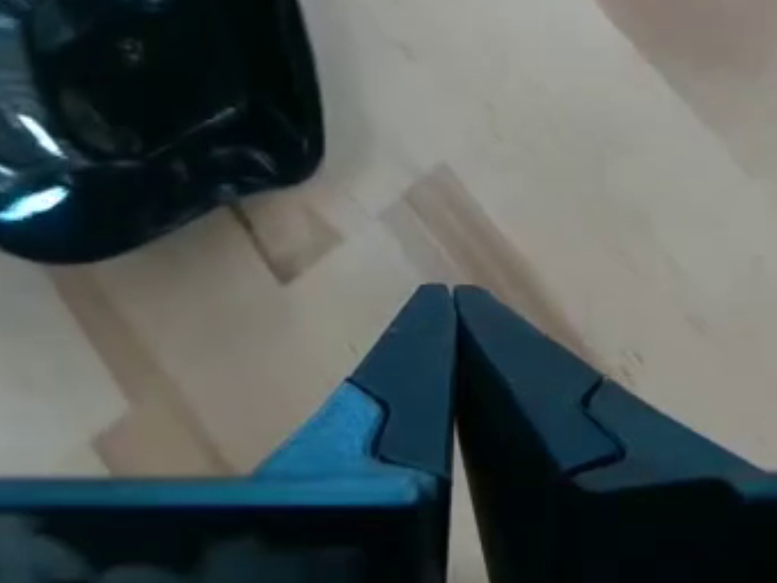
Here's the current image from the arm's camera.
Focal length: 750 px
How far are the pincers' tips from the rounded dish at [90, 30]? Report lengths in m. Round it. approx. 0.09 metres
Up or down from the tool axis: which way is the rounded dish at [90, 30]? up
